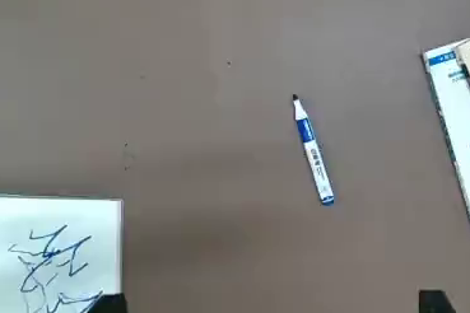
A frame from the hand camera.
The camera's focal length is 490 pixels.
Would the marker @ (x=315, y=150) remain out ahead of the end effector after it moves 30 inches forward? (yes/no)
No
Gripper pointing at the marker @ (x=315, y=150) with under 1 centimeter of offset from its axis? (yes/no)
No
